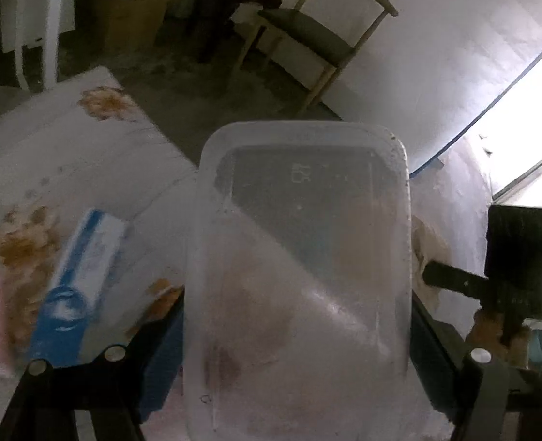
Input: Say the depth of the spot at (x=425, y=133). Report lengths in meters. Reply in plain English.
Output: Approximately 1.32 metres.
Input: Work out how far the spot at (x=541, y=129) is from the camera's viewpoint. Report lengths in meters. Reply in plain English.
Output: About 1.94 metres.
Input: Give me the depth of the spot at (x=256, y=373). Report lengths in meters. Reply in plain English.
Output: Around 0.09 metres.
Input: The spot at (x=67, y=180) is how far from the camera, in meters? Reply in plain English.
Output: It's about 0.27 metres away.
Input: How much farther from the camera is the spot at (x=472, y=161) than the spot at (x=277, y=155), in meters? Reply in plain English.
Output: Depth difference is 2.38 metres.
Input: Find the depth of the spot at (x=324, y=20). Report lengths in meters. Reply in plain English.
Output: 1.21 metres.
